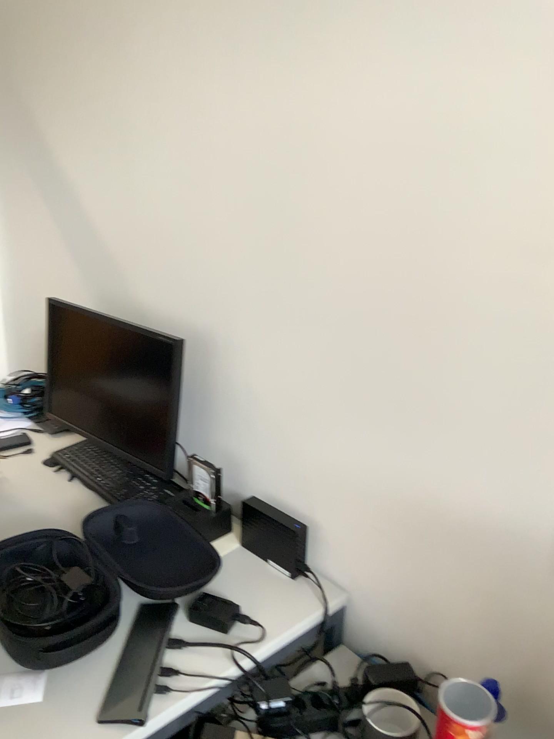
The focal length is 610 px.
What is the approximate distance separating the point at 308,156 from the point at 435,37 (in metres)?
0.31

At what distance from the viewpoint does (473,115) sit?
0.91m

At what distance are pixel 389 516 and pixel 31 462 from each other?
110 cm

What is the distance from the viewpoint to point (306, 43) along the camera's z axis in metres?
1.13

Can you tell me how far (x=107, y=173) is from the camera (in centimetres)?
175

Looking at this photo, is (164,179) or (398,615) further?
(164,179)

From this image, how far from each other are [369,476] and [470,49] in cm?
76

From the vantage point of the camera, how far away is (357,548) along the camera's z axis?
1.27m

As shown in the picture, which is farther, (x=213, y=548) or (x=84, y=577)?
(x=213, y=548)

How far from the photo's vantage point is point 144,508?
1446mm

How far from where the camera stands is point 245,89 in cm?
127

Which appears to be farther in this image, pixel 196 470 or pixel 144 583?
pixel 196 470

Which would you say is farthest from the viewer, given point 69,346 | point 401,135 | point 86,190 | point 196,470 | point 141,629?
point 86,190

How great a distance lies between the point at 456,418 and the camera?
1.03 meters

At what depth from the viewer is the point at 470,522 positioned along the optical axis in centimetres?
105

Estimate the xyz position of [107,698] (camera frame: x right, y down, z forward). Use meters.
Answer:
(-0.28, 0.55, 1.00)

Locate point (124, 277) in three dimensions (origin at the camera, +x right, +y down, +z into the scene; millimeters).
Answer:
(-443, -246, 1788)

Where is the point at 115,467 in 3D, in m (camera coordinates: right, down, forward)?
(-0.45, 0.29, 1.70)

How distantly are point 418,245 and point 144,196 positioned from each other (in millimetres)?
876

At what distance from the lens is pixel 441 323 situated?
102cm

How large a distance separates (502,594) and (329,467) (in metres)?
0.41

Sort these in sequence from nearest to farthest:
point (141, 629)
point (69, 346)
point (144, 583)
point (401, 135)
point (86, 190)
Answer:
point (401, 135)
point (141, 629)
point (144, 583)
point (69, 346)
point (86, 190)

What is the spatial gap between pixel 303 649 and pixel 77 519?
2.11 ft
